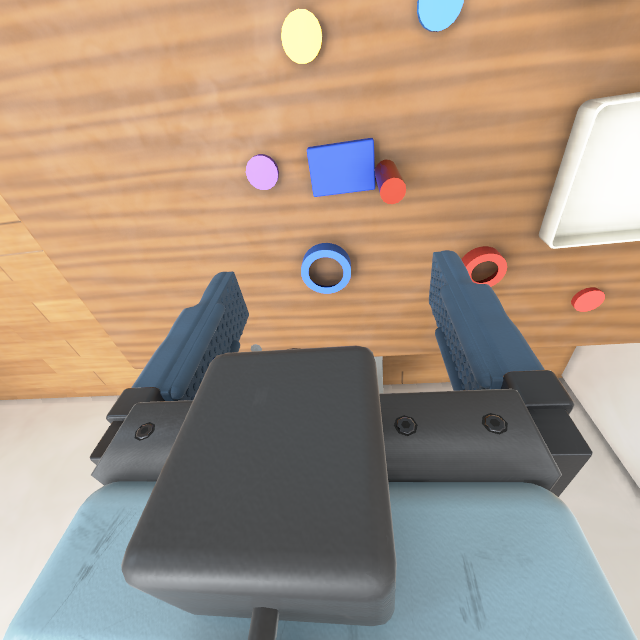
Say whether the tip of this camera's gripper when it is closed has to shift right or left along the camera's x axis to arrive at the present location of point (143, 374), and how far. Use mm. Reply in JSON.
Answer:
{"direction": "left", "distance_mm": 66}

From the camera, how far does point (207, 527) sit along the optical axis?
0.119 feet

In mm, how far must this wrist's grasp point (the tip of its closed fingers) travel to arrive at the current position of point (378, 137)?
247

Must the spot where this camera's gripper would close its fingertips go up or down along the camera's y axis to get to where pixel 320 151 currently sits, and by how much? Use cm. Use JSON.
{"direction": "up", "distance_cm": 15.9}

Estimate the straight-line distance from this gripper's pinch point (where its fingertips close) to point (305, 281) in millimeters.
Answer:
266

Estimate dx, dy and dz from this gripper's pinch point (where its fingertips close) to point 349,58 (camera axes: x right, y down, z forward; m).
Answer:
(0.021, -0.223, 0.129)

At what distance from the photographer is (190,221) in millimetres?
396

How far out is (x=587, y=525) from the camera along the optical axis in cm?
117.3

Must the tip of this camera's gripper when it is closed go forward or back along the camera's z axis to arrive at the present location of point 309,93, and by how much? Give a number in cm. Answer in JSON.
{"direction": "forward", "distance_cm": 14.7}

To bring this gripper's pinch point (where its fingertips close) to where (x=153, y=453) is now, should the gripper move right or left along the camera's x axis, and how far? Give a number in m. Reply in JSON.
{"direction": "left", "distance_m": 0.044}

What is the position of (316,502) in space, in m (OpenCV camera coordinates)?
(0.000, 0.022, 0.037)

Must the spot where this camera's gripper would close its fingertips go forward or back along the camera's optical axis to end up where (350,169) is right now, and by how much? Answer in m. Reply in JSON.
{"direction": "forward", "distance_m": 0.177}

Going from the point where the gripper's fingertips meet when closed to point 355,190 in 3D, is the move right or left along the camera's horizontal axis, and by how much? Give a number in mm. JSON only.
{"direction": "right", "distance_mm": 33}

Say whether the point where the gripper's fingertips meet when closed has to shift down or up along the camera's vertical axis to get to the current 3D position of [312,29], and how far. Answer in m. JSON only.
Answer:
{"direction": "up", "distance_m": 0.234}

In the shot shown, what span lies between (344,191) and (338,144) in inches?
1.86

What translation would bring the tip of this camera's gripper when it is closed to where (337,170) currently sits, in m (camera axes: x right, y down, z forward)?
(0.013, -0.144, 0.179)

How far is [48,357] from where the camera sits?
1840mm

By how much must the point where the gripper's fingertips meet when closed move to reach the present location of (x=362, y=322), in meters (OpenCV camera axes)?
(0.060, 0.021, 0.327)

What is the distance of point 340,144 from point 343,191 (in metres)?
0.047

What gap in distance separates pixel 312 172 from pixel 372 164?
0.065m
